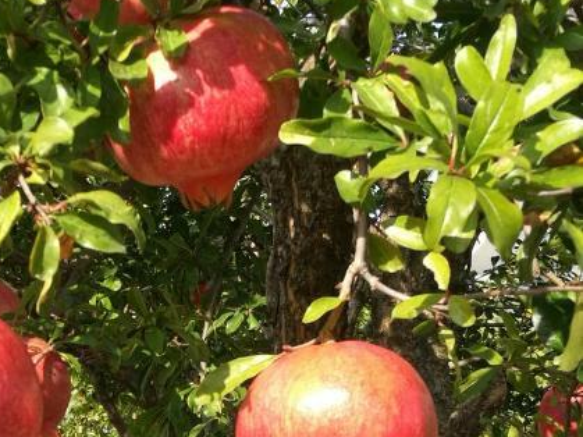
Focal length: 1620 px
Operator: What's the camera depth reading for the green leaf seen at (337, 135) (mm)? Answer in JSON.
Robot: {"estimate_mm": 723}
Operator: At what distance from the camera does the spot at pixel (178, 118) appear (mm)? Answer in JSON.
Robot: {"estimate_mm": 732}
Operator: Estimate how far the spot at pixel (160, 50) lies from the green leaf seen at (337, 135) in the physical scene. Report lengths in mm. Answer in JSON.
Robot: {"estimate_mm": 89}
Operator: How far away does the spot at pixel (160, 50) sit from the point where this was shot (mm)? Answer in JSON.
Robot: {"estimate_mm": 735}
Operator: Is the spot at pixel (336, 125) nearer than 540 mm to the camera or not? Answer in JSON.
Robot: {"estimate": false}
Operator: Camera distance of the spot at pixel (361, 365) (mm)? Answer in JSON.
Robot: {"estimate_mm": 744}
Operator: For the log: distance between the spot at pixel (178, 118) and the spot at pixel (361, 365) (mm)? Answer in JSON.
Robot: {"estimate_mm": 140}
